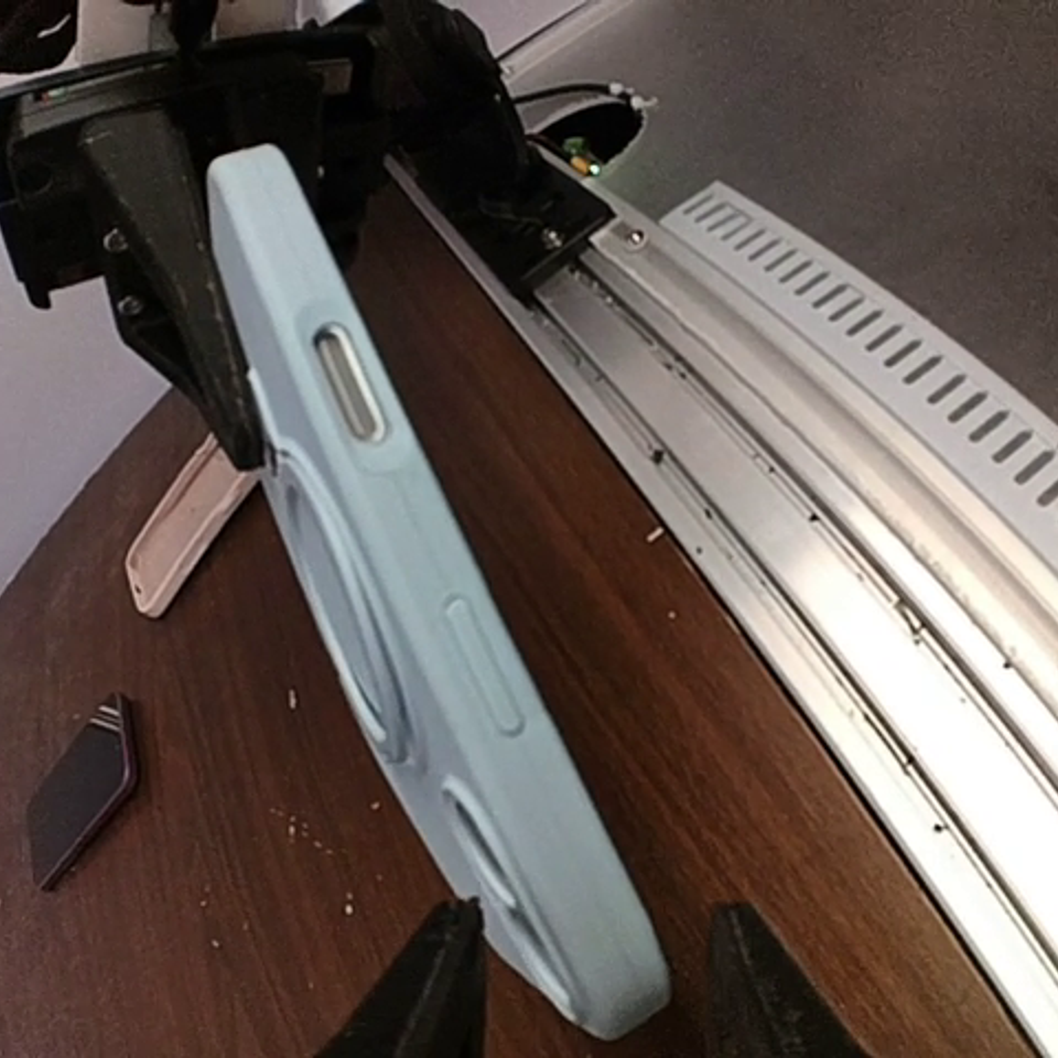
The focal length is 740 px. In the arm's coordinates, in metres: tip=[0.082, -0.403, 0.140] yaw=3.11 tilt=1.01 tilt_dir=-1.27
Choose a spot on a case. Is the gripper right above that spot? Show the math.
Case: at (417, 596)
Going straight down, the gripper lands at: (596, 936)
Offset right in the picture ~ -0.006 m
Offset up in the picture ~ 0.040 m
Picture right, in the arm's axes = (cos(yaw), sin(yaw)) = (cos(3.11), sin(3.11)) = (-1.000, 0.032)
Picture up, in the arm's axes = (-sin(yaw), cos(yaw)) = (-0.032, -1.000)
Move = offset right * picture right + offset up * picture up = -0.006 * (-1.000, 0.032) + 0.040 * (-0.032, -1.000) = (0.005, -0.040) m
Goal = tip + move = (0.082, -0.403) + (0.005, -0.040) = (0.087, -0.443) m
Length of the move = sqrt(0.005**2 + (-0.040)**2) = 0.040 m
Lined up (within 0.02 m)? 0.040 >= 0.02, so no
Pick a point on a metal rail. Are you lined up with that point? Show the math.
Metal rail: at (924, 662)
Going straight down, the gripper lands at: (596, 936)
Offset right in the picture ~ 0.047 m
Offset up in the picture ~ 0.075 m
Picture right, in the arm's axes = (cos(yaw), sin(yaw)) = (cos(3.11), sin(3.11)) = (-1.000, 0.032)
Picture up, in the arm's axes = (-sin(yaw), cos(yaw)) = (-0.032, -1.000)
Move = offset right * picture right + offset up * picture up = 0.047 * (-1.000, 0.032) + 0.075 * (-0.032, -1.000) = (-0.049, -0.073) m
Goal = tip + move = (0.082, -0.403) + (-0.049, -0.073) = (0.033, -0.476) m
Length of the move = sqrt((-0.049)**2 + (-0.073)**2) = 0.088 m
Lined up (within 0.02 m)? 0.088 >= 0.02, so no
